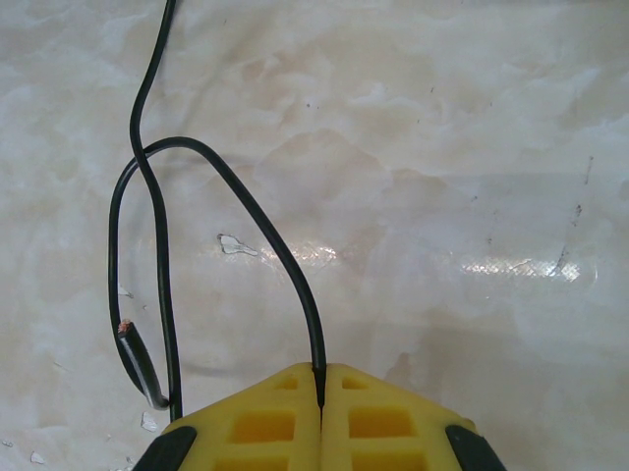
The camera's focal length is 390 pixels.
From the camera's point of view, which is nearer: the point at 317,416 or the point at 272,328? The point at 317,416.
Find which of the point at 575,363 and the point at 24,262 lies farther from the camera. The point at 24,262.
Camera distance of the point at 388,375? Approximately 0.134 m.
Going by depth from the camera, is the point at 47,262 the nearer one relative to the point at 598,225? No.
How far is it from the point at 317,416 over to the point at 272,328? Approximately 0.077 m.
